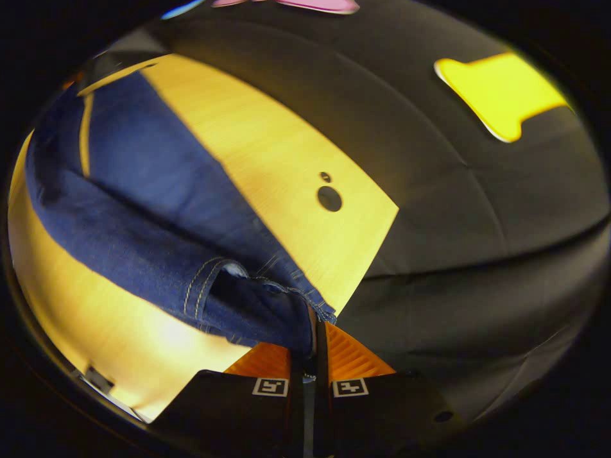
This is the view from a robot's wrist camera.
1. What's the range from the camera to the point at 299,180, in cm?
Roughly 37.0 cm.
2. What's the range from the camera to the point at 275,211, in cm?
Roughly 32.5 cm.
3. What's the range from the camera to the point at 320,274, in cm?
Roughly 31.5 cm.
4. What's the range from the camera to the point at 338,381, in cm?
Roughly 6.4 cm.
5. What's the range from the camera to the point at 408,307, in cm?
Roughly 50.5 cm.
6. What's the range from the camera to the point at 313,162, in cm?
Roughly 40.3 cm.
